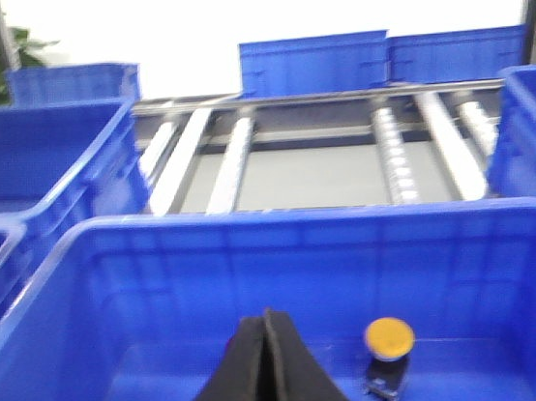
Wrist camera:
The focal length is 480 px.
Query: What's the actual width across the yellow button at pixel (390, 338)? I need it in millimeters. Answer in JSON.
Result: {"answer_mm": 37}
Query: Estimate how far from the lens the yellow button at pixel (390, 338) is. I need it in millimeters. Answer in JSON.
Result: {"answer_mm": 402}
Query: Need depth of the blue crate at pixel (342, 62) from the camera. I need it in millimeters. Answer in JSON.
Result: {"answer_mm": 1375}
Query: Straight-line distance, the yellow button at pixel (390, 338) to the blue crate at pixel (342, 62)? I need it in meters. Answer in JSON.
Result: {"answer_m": 1.129}
